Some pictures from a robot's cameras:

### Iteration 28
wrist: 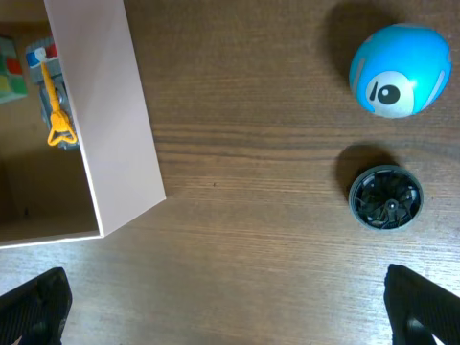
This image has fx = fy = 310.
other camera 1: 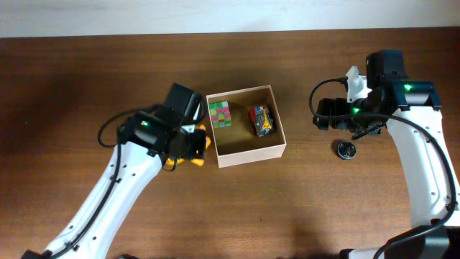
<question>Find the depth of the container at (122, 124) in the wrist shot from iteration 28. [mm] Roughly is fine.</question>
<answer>239 millimeters.</answer>

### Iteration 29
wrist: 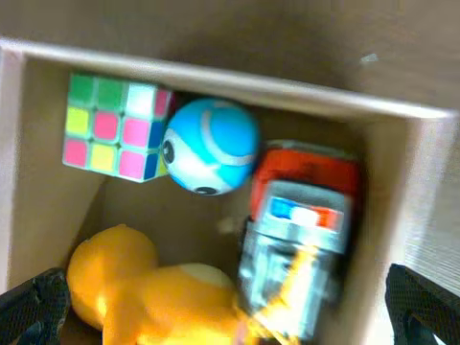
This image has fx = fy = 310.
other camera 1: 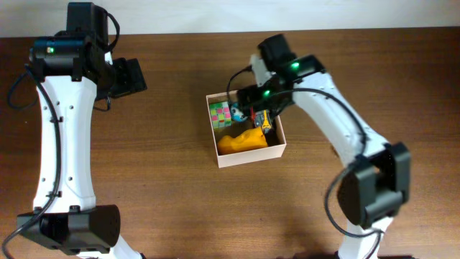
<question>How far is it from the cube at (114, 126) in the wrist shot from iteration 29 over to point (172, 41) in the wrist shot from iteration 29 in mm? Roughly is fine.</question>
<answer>90 millimeters.</answer>

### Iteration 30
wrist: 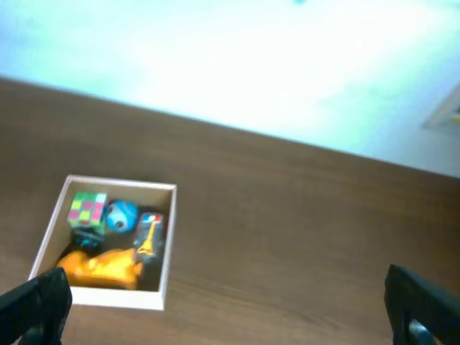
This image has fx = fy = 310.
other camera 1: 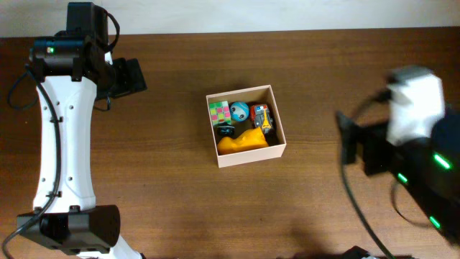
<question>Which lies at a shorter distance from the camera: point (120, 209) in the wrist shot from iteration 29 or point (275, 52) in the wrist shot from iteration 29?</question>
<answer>Point (275, 52) in the wrist shot from iteration 29.</answer>
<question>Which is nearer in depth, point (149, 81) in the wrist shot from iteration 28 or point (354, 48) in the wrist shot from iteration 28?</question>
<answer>Point (354, 48) in the wrist shot from iteration 28.</answer>
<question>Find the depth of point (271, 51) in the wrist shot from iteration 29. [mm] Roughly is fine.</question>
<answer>217 millimeters.</answer>
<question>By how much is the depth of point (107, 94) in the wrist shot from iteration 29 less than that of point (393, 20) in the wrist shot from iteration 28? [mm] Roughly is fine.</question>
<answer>59 millimeters.</answer>
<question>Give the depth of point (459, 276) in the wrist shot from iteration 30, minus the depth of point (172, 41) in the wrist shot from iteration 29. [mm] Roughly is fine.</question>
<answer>407 millimeters.</answer>
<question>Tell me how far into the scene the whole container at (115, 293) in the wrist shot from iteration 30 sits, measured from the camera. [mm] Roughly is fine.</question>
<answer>435 millimeters.</answer>
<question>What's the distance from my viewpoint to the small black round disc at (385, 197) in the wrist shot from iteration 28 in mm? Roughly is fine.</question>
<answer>234 millimeters.</answer>
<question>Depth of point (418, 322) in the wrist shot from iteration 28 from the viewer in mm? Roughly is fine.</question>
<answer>79 millimeters.</answer>
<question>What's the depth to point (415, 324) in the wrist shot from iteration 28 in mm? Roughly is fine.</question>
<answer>81 millimeters.</answer>
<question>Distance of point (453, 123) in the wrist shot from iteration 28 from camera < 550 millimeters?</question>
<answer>Yes.</answer>
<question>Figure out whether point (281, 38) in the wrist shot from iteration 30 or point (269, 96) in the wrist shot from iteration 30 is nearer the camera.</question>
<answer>Point (281, 38) in the wrist shot from iteration 30.</answer>
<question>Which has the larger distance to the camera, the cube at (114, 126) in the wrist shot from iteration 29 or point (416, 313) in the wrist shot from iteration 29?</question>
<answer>The cube at (114, 126) in the wrist shot from iteration 29.</answer>
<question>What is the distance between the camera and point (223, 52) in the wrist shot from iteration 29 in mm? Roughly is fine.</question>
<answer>223 millimeters.</answer>
